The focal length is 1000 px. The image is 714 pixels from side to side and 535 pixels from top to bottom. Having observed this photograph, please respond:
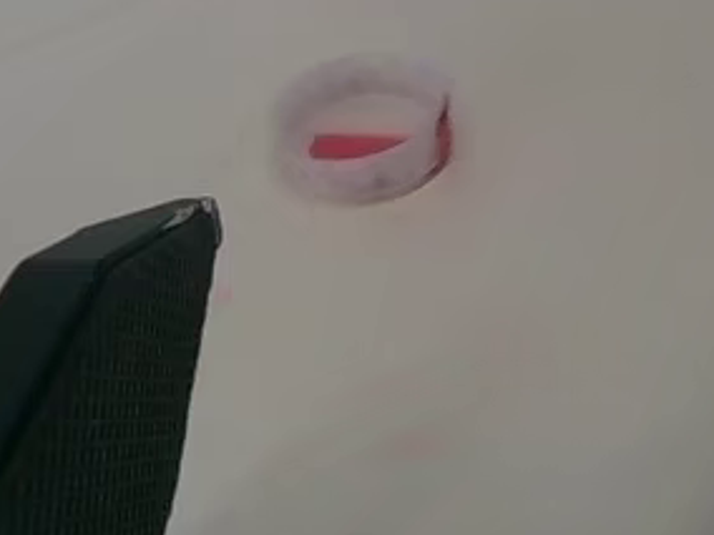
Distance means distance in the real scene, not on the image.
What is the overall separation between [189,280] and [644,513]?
83 millimetres

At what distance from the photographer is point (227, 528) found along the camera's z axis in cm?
15.4

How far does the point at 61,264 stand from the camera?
0.082 metres

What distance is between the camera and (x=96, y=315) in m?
0.077

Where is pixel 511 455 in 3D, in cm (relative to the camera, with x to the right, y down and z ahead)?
(2.4, 2.9, 15.8)

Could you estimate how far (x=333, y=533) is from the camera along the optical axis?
152 mm

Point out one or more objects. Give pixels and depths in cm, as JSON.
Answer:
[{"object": "cap", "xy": [365, 131], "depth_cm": 21.9}]

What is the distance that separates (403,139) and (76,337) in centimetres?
14.9

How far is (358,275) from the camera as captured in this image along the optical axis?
0.631 ft

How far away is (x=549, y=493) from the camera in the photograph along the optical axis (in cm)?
15.2

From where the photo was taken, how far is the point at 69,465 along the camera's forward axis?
0.072 meters

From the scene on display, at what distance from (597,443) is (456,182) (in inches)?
2.77

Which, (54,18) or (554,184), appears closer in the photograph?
(554,184)

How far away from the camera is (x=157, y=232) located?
3.61 inches

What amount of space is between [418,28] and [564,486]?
0.138m

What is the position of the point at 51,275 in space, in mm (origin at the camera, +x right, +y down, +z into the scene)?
(-23, 0, 81)
